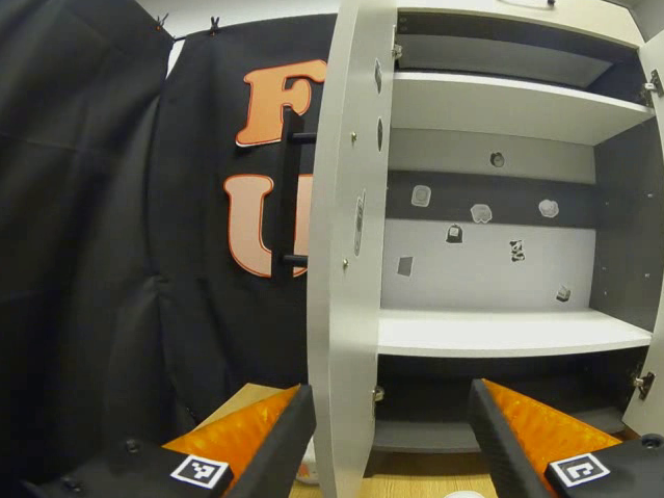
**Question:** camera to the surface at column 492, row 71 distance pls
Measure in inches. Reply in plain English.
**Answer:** Looks like 26.0 in.

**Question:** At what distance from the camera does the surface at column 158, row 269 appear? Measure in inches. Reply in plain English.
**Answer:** About 39.6 in from the camera.

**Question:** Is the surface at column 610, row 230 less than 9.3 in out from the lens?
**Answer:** nope

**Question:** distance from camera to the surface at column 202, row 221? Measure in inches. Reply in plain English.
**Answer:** Around 39.1 in.

